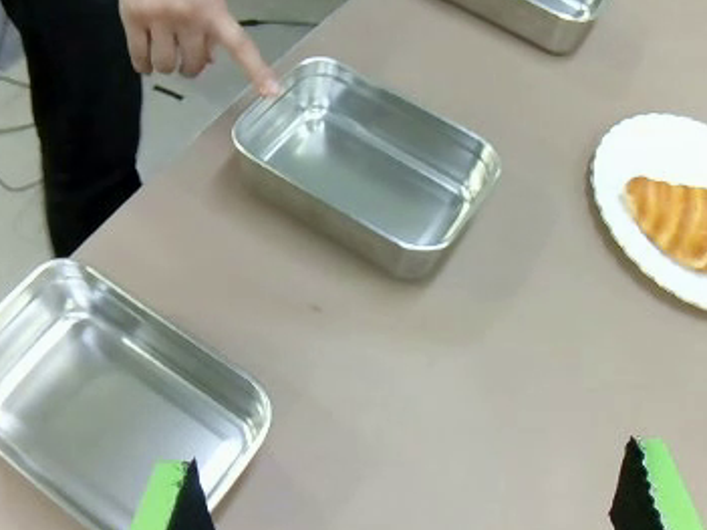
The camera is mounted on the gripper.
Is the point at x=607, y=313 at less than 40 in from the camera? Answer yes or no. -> Yes
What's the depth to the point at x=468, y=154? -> 22.3 in
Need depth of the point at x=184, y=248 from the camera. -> 20.9 in
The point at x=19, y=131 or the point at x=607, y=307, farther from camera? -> The point at x=19, y=131
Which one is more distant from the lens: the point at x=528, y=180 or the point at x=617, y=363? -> The point at x=528, y=180
